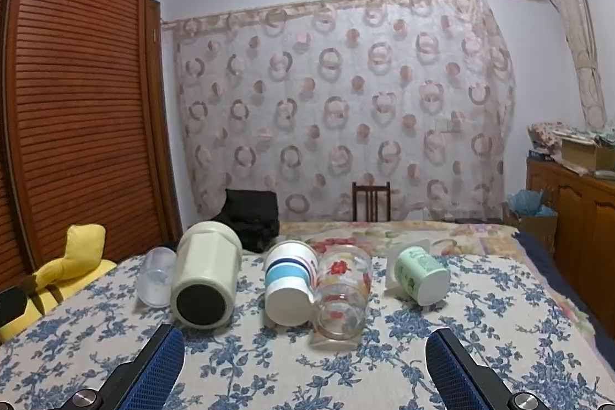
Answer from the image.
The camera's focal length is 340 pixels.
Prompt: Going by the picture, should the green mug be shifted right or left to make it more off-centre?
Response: right

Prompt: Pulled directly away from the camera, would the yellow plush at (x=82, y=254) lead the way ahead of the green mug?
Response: yes

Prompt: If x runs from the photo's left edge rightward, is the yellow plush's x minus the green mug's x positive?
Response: no

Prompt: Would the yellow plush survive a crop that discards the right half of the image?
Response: yes

